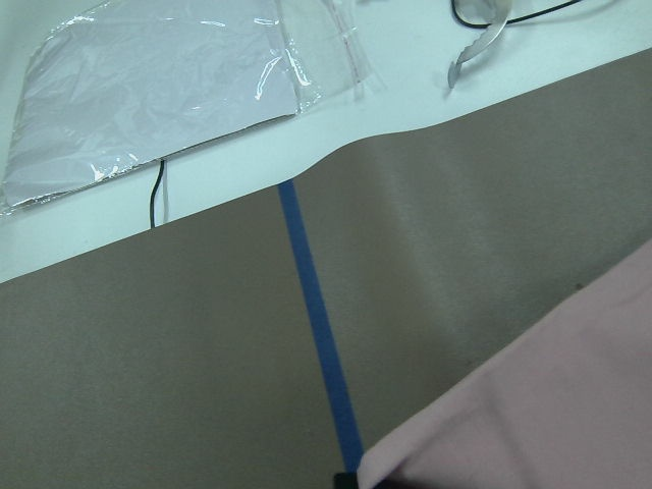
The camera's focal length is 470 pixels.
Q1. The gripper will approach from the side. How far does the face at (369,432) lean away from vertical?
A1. 90 deg

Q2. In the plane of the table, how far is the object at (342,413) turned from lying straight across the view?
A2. 76 deg

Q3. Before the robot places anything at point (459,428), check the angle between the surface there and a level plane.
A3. 22 deg

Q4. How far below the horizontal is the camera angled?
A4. 57 deg

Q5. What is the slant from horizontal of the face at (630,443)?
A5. 7 deg

